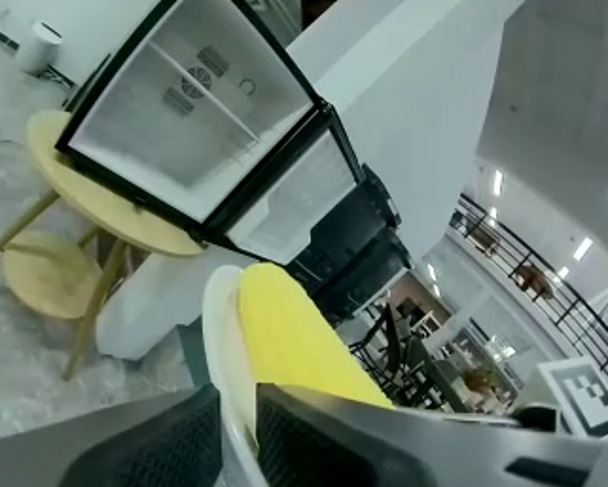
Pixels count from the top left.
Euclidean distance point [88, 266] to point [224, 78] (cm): 80
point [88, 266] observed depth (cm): 84
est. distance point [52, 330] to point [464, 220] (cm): 718
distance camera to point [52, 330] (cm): 78
